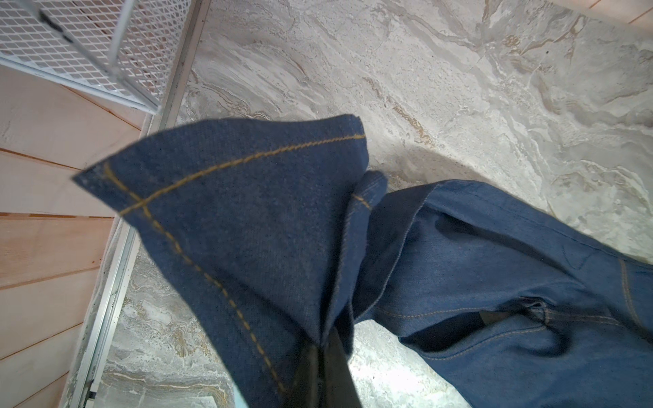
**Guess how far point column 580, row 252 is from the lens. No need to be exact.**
Approx. 11 in.

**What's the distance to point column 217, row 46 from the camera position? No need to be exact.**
Approx. 11 in.

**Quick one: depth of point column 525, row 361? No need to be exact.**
Approx. 10 in.

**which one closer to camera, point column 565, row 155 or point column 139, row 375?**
Point column 139, row 375.

